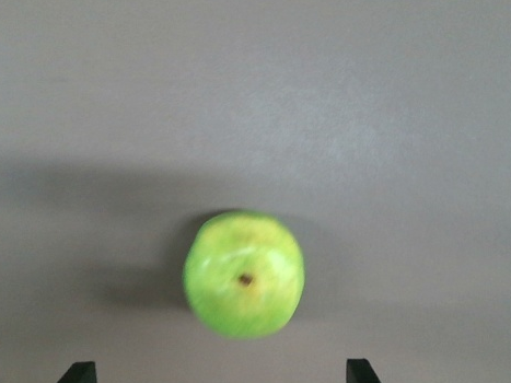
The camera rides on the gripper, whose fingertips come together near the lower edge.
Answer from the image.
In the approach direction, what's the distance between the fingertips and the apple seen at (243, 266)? 3.2 in more.
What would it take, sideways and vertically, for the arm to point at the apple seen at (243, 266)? Approximately 0.3 in right and 0.8 in up.
